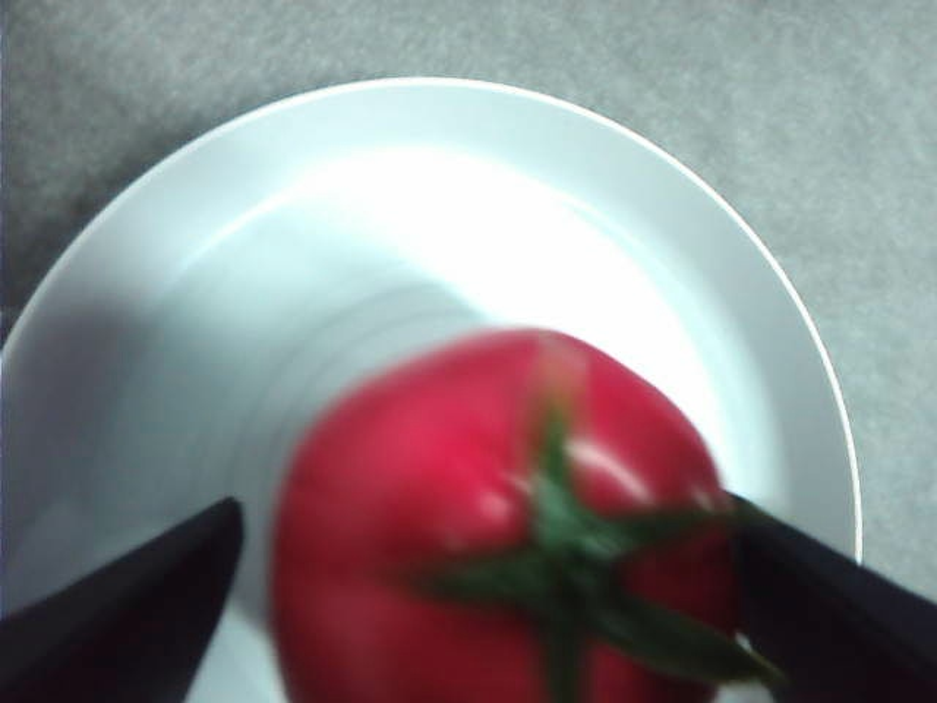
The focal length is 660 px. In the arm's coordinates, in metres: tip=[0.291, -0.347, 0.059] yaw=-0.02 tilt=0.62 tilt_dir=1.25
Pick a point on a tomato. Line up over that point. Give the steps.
Tomato: at (498, 527)
Spot straight below the gripper: (484, 512)
Error right in the picture ≈ -0.006 m (measured parallel to the ground, though from here the point appears right of the landing spot)
Error up in the picture ≈ -0.001 m
Picture right, in the arm's axes = (cos(yaw), sin(yaw)) = (cos(-0.02), sin(-0.02)) = (1.000, -0.020)
Picture up, in the arm's axes = (-sin(yaw), cos(yaw)) = (0.020, 1.000)
Move = error right × picture right + error up × picture up = -0.006 × (1.000, -0.020) + (-0.001) × (0.020, 1.000) = (-0.006, -0.001) m
Target = tip + move = (0.291, -0.347) + (-0.006, -0.001) = (0.285, -0.348) m
Distance to move = √((-0.006)² + (-0.001)²) = 0.006 m
Already lined up (within 0.02 m)? 0.006 < 0.02, so yes
